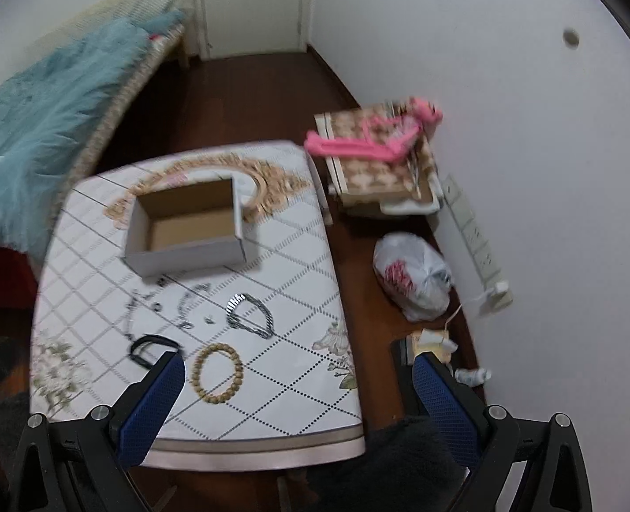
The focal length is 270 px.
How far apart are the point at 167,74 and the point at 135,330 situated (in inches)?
90.99

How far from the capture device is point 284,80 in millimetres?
1597

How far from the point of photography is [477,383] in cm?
63.4

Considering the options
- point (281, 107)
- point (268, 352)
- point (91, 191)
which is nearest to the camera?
point (268, 352)

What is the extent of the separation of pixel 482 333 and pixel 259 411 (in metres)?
0.716

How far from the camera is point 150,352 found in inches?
12.46

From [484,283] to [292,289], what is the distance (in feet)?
2.018

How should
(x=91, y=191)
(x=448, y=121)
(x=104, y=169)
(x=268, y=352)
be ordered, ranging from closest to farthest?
(x=268, y=352), (x=91, y=191), (x=448, y=121), (x=104, y=169)

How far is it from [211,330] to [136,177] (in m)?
0.380

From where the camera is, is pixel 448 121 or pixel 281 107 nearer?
pixel 448 121

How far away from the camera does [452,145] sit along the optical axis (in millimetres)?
734

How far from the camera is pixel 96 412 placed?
5.3 cm

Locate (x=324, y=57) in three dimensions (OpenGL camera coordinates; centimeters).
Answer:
(9.8, 151.6, -166.9)

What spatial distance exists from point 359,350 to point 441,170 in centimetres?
64.9

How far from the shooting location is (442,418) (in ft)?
0.255

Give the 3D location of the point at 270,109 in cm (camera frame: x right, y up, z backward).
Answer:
(-24.3, 84.3, -137.8)

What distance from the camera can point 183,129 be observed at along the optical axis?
123.9 centimetres

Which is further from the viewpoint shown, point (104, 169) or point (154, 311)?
point (104, 169)

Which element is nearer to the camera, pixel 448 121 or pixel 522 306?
pixel 522 306

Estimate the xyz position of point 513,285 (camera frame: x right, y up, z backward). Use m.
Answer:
(0.526, -0.065, -0.576)

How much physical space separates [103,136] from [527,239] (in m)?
1.225

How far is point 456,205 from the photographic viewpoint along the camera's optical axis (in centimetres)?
77.6

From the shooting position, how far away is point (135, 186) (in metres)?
0.460
